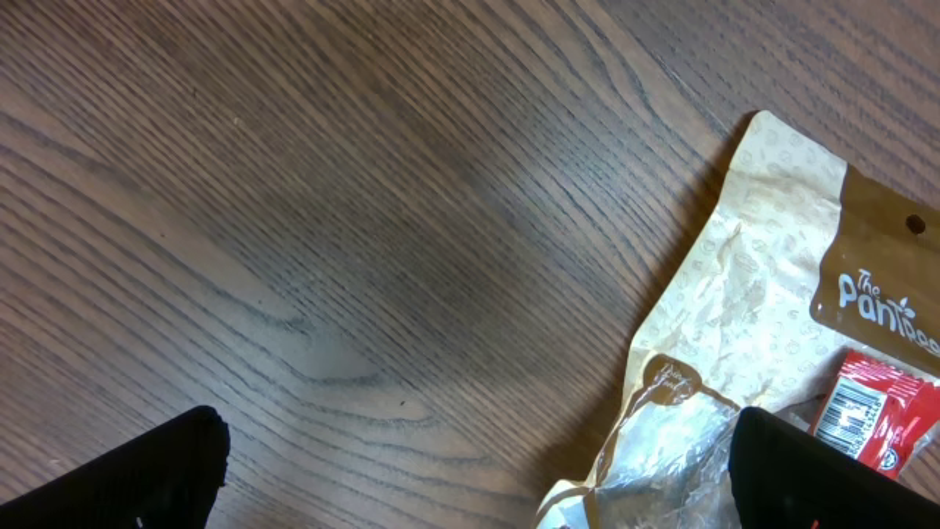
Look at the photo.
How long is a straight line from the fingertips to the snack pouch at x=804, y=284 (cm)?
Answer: 14.3
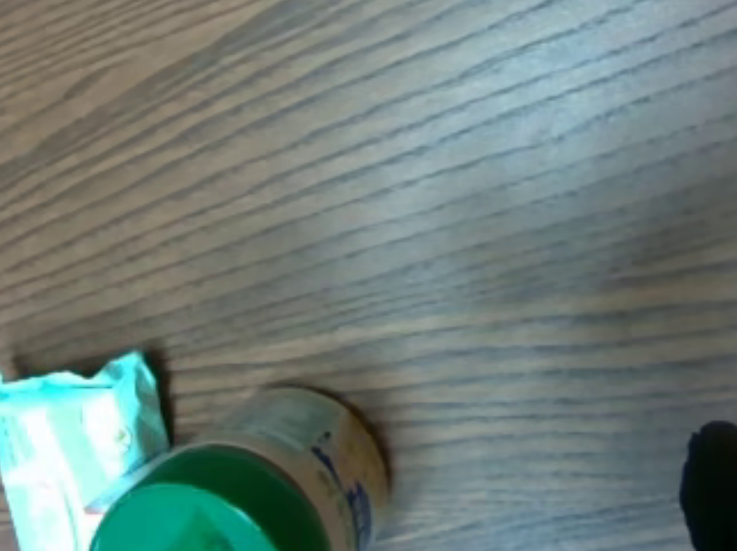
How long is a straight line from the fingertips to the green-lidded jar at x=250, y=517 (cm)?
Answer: 10.8
